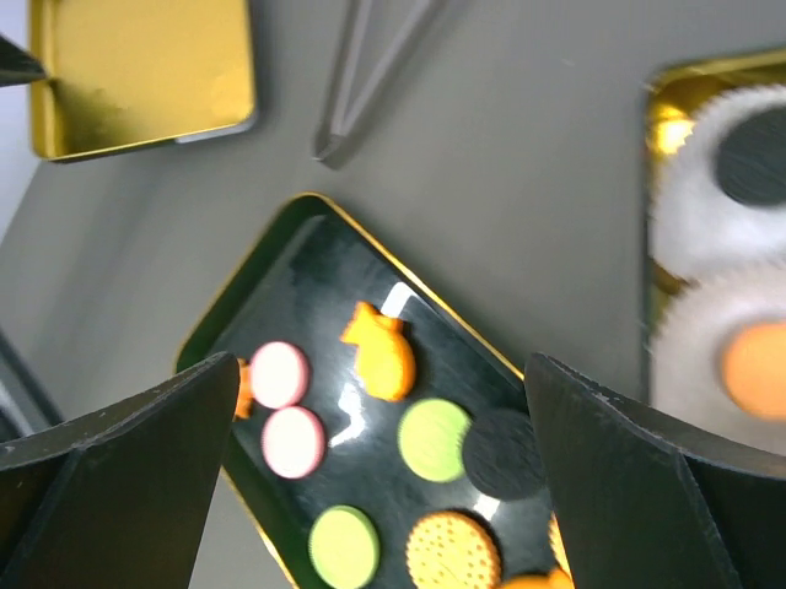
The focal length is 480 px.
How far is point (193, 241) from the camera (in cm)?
39.8
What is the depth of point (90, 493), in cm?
7.5
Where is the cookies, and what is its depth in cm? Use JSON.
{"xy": [381, 350], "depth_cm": 28.1}
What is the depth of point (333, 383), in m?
0.31
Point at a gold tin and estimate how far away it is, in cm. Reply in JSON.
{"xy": [663, 111], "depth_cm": 21.8}
